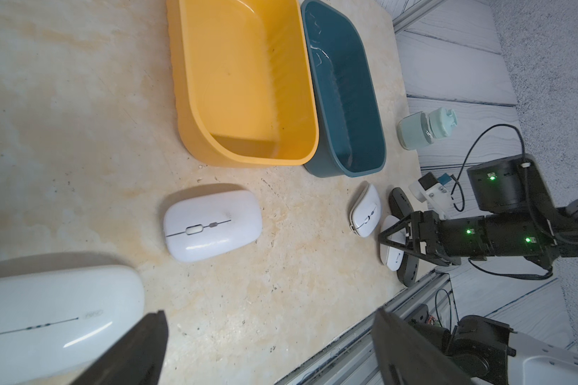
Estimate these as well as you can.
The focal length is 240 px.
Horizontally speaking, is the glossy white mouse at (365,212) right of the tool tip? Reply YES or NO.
YES.
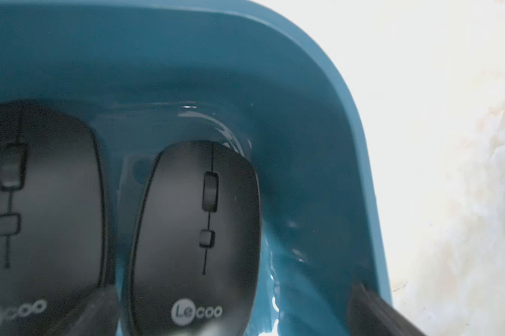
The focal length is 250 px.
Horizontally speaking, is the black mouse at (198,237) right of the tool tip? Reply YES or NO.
NO.
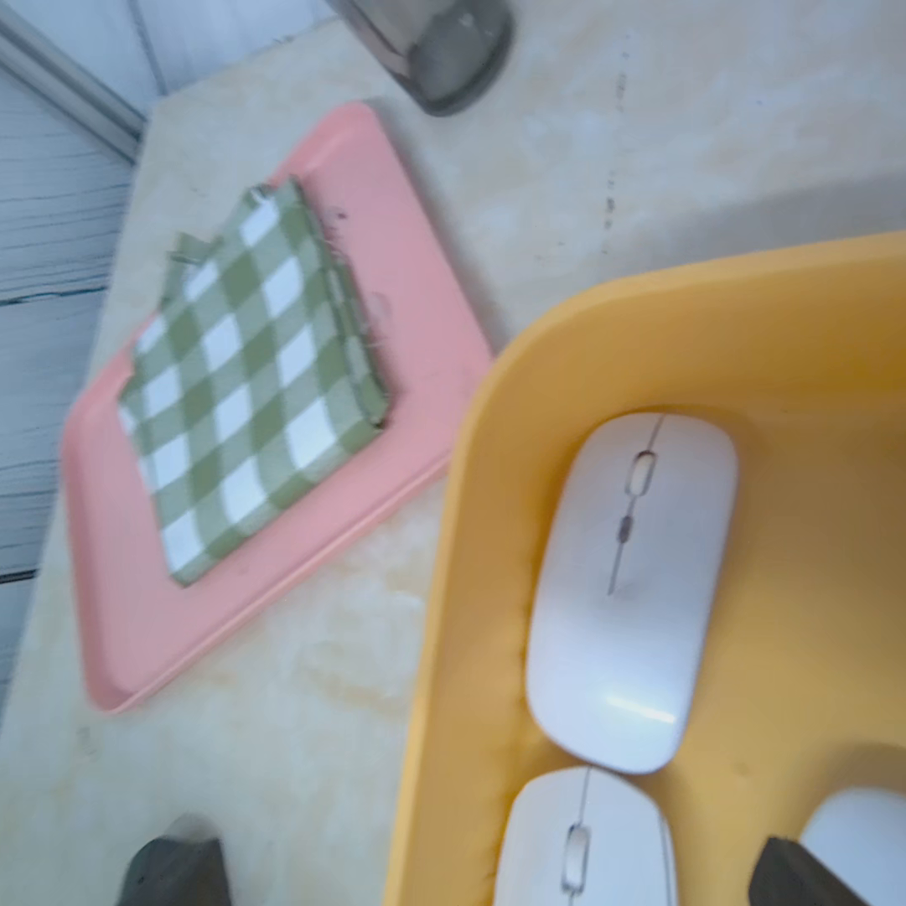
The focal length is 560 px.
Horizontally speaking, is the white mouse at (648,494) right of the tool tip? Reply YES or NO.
YES.
